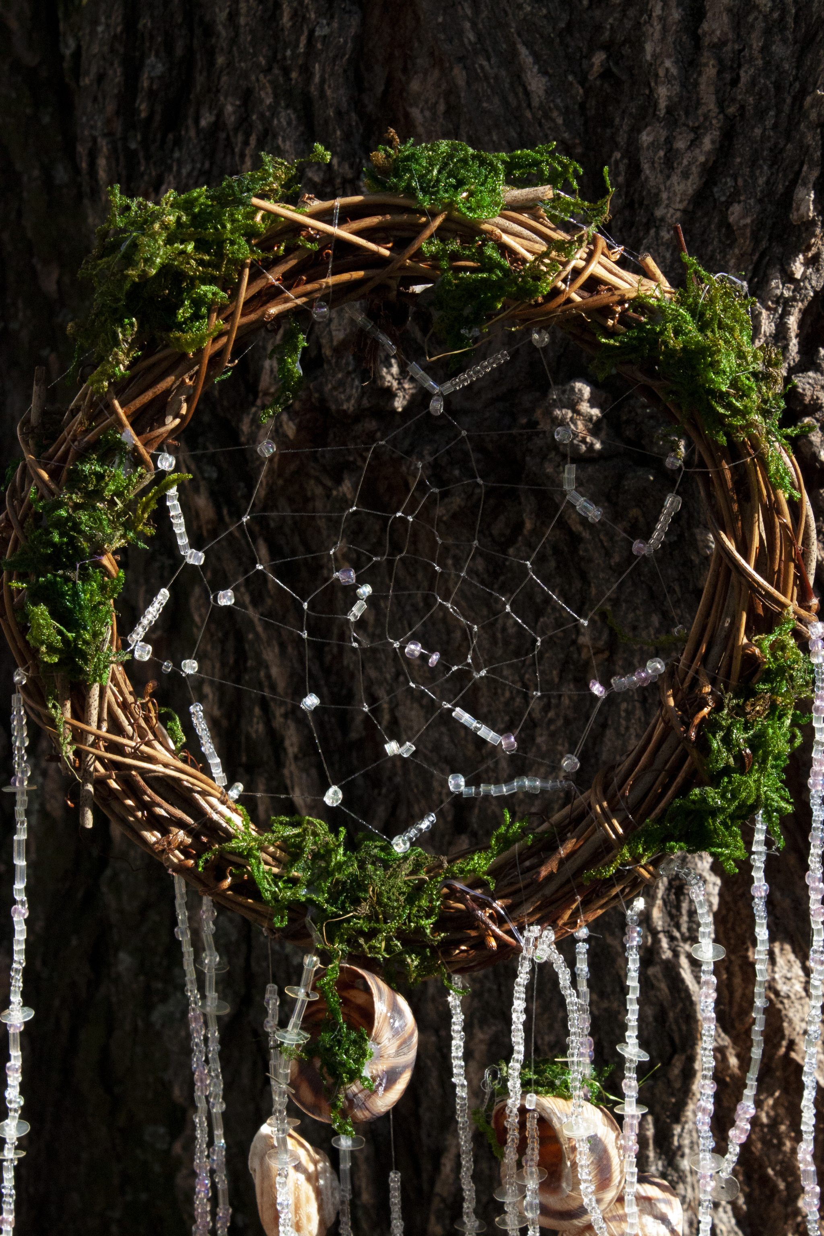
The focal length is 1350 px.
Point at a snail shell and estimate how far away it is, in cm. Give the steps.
Pixel: (382, 1041)
Opposite edges: (328, 1122), (382, 979)
Size in pixels = √((382 − 328)² + (1122 − 979)²) = 153 px
Physical size ≈ 3.5 cm
Distance = focal length × physical size / size in pixels = 1350 × 3.5 / 153 = 30.9 cm
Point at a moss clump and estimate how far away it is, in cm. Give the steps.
Pixel: (361, 889)
Opposite edges: (200, 859), (485, 874)
Size in pixels = √((485 − 200)² + (874 − 859)²) = 285 px
Physical size ≈ 6.3 cm
Distance = focal length × physical size / size in pixels = 1350 × 6.3 / 285 = 29.8 cm
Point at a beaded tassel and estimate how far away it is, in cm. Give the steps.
Pixel: (757, 1015)
Opposite edges: (732, 1197), (761, 814)
Size in pixels = √((761 − 732)² + (1197 − 814)²) = 384 px
Physical size ≈ 8.8 cm
Distance = focal length × physical size / size in pixels = 1350 × 8.8 / 384 = 30.9 cm
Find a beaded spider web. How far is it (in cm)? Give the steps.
Pixel: (414, 596)
Opposite edges: (199, 733), (673, 455)
Size in pixels = √((673 − 199)² + (733 − 455)²) = 550 px
Physical size ≈ 15.0 cm
Distance = focal length × physical size / size in pixels = 1350 × 15.0 / 550 = 36.8 cm
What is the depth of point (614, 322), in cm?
29.2
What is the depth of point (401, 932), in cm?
30.0
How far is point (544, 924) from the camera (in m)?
0.300
